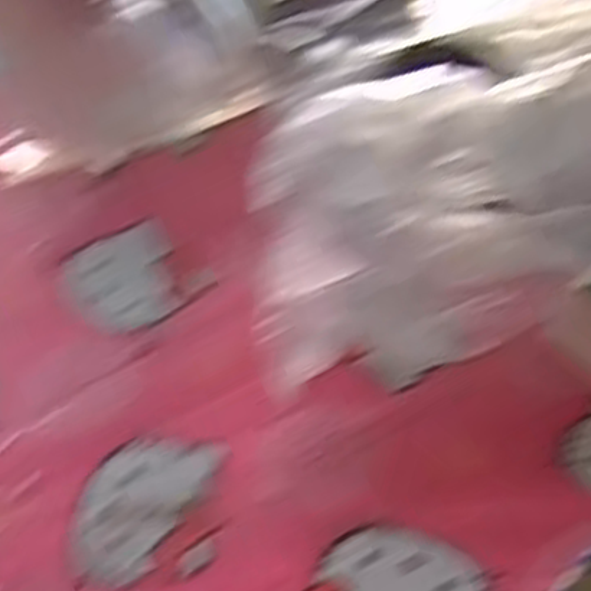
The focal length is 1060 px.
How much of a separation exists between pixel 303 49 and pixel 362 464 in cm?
36.4

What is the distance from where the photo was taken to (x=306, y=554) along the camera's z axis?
51.2 centimetres

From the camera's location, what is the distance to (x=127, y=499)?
535mm

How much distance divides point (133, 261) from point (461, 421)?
0.737 ft

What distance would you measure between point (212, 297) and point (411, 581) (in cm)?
21.3

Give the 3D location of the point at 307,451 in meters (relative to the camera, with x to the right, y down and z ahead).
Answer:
(0.006, 0.081, 0.547)

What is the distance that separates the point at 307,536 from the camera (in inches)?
20.42

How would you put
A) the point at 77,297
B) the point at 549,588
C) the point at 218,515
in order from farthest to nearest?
1. the point at 77,297
2. the point at 218,515
3. the point at 549,588

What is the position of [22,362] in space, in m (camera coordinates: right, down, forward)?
(-0.151, 0.038, 0.599)

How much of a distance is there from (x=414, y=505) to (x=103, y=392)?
0.587 feet

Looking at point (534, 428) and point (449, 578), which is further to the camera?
point (534, 428)

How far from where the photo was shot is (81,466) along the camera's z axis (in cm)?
54.9

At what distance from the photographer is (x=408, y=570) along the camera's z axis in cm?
50.1

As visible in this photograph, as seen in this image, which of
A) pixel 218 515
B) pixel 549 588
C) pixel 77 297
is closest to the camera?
pixel 549 588

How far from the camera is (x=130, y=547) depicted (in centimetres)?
51.7

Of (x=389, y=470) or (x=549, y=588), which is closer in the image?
(x=549, y=588)

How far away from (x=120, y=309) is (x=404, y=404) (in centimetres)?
18.1

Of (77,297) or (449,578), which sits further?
(77,297)

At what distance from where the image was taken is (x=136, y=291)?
635 millimetres

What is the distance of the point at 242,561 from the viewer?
0.513 metres

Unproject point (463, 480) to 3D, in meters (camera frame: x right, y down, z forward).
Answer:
(0.085, 0.094, 0.531)

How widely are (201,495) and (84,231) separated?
209 mm

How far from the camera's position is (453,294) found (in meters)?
0.585
